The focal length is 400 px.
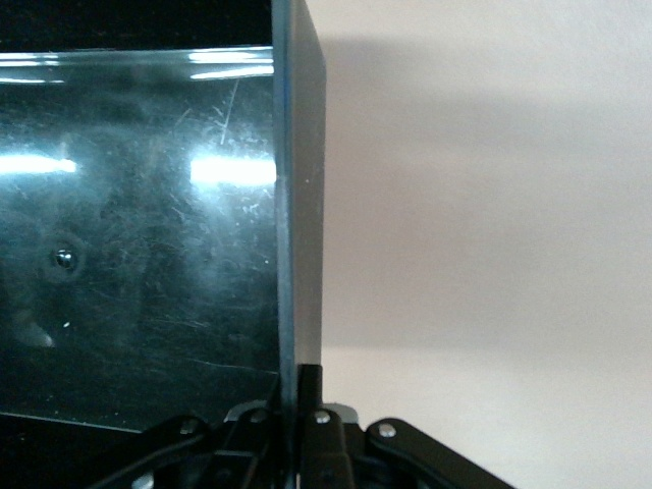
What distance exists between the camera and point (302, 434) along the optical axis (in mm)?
111

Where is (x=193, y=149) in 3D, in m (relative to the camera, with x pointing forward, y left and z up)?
(0.209, 0.072, 0.051)

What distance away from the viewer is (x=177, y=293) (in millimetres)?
227

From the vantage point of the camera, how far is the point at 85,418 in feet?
0.827

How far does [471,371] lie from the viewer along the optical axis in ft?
1.319

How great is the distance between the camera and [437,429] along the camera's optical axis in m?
0.440

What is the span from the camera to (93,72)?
204mm

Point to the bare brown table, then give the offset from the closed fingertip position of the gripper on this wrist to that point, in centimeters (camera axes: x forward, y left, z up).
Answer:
(488, 256), offset (17.8, -15.0, 5.1)

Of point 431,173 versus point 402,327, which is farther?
point 402,327

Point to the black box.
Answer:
[302, 204]

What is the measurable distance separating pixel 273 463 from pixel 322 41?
25.1 cm

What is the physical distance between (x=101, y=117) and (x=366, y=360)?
30.3 cm

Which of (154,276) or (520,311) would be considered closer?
(154,276)

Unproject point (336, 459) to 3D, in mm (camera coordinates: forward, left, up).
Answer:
(93, -2, -51)

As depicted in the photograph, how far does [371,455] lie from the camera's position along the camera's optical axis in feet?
0.349

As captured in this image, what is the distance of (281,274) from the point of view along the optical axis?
116 mm

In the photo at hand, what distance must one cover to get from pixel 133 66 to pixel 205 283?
0.393 ft

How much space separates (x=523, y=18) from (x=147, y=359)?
327mm
